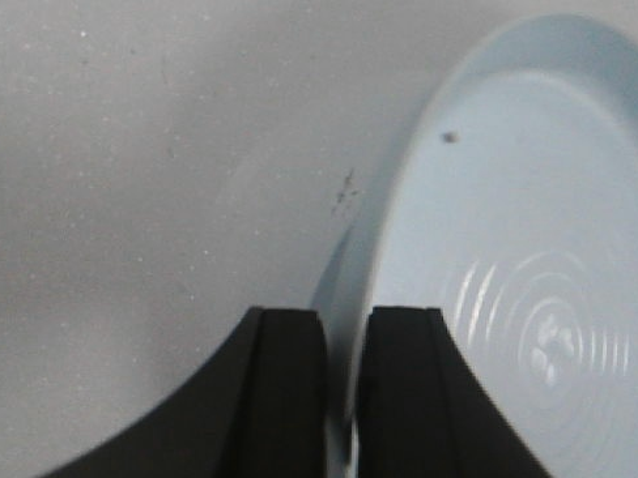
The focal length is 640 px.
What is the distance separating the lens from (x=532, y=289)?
0.191 m

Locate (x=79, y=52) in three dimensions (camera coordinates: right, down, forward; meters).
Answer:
(-0.054, -0.042, 0.146)

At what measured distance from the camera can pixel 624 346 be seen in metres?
0.213

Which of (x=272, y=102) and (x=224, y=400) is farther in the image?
(x=272, y=102)

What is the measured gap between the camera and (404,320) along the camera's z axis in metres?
0.112

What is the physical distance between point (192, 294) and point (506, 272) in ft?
0.294

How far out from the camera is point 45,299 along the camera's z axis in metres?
0.144

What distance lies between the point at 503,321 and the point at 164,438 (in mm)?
130

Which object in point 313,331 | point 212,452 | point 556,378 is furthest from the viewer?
point 556,378

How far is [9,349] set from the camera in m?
0.142

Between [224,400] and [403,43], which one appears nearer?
[224,400]

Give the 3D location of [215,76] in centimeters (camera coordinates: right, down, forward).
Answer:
(-2.6, -4.1, 16.0)

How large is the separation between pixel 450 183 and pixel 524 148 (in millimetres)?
30

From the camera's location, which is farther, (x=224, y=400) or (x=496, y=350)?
(x=496, y=350)

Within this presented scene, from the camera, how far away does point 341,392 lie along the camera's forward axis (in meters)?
0.114

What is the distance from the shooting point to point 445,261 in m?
0.176

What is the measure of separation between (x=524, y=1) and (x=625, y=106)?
48mm

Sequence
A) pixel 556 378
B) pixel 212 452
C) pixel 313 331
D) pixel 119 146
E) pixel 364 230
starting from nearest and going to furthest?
1. pixel 212 452
2. pixel 313 331
3. pixel 119 146
4. pixel 364 230
5. pixel 556 378

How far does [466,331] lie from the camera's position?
0.179m

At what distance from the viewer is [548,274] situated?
0.635 feet

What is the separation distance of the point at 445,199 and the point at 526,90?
0.044 m

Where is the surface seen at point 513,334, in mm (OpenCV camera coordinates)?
(57, 28, 187)

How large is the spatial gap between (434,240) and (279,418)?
0.099 metres
